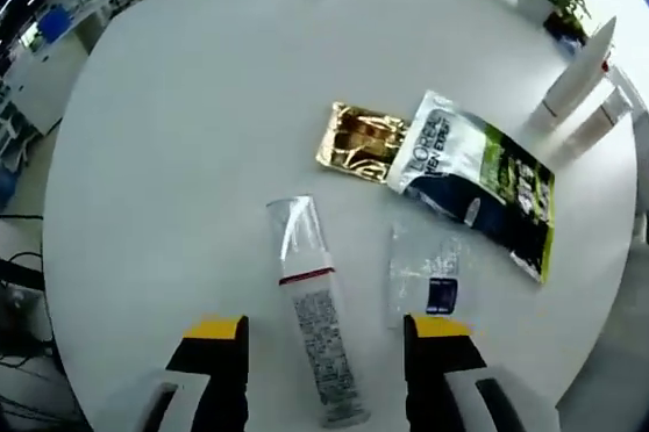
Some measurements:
1. Between the gold sachet at pixel (362, 141) and the white-and-green packet at pixel (484, 175), how far is it? Measure in cm.
9.9 centimetres
2. Tell me if the gold sachet at pixel (362, 141) is wider than 3 centimetres. (Y/N)
Y
3. How far does the camera sit from the white-and-green packet at pixel (484, 175)? Measure in cm.
15.6 centimetres
4. distance from camera to the gold sachet at pixel (362, 141)? Measure in cm.
16.6 centimetres
5. Depth reading at the white table at pixel (178, 137)? Measure in cm.
16.9 centimetres
